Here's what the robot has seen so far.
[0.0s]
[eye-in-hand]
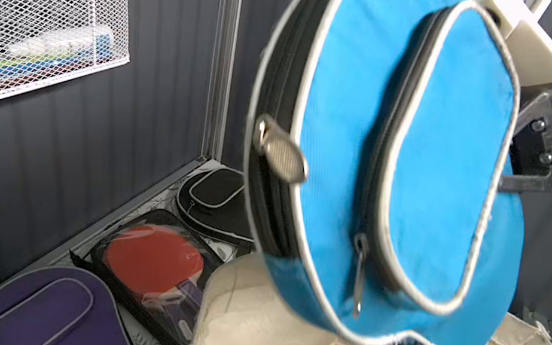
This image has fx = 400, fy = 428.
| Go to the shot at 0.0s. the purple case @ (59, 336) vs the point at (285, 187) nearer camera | point at (285, 187) |
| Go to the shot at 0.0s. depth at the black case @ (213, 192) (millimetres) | 822 |
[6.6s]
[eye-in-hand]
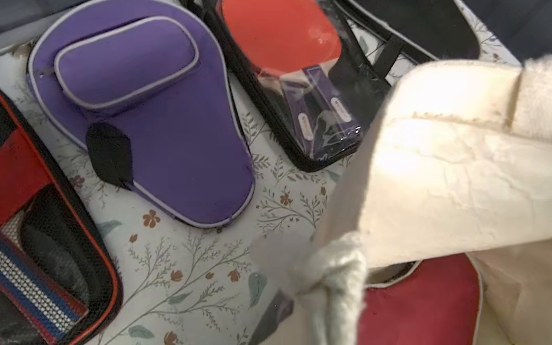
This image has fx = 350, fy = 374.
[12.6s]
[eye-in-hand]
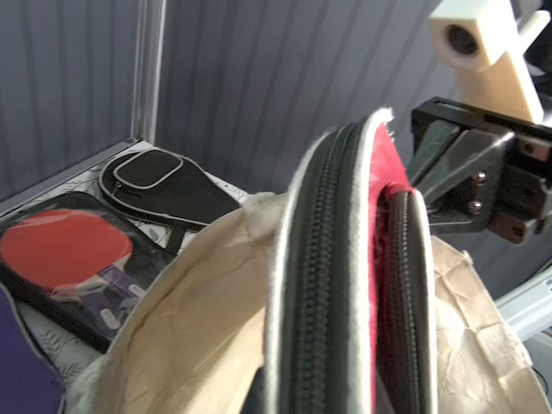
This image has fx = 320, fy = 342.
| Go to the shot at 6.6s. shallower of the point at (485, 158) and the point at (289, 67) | point at (485, 158) |
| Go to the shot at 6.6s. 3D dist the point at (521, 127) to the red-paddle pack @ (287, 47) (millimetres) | 326 |
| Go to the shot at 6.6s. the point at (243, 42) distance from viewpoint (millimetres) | 425 |
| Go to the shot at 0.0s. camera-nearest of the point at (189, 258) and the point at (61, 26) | point at (61, 26) |
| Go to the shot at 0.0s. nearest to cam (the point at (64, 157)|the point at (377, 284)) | point at (377, 284) |
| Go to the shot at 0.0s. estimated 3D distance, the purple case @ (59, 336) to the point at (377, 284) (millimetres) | 522 |
